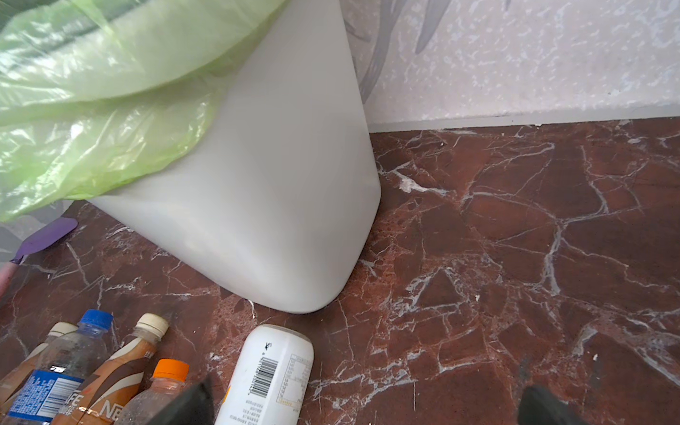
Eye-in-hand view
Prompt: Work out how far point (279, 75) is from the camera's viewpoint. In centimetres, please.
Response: about 19.9 cm

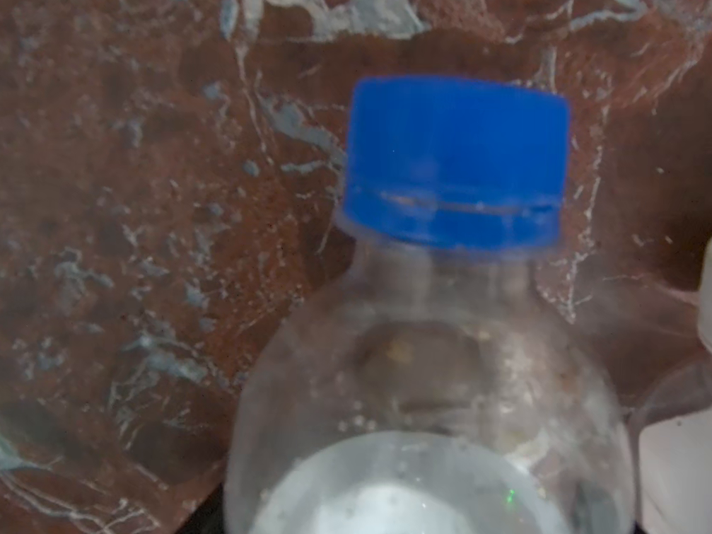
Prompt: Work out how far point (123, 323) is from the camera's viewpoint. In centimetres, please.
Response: about 10.4 cm

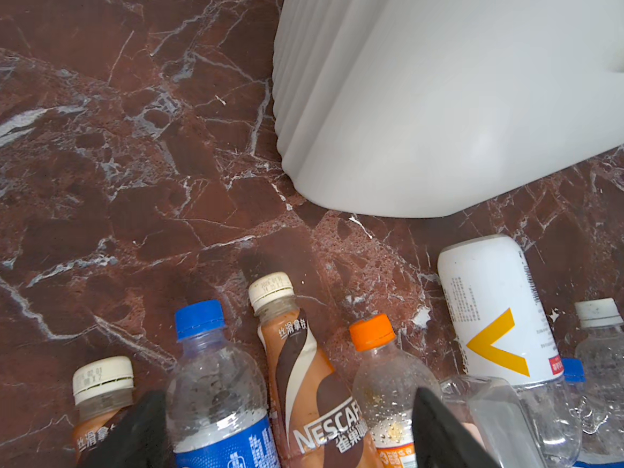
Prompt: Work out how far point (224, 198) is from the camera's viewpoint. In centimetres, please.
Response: about 29.7 cm

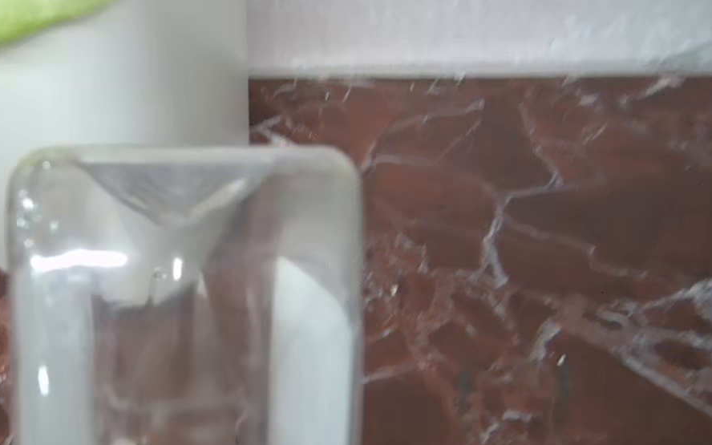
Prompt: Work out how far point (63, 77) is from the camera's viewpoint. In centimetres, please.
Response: about 21.2 cm

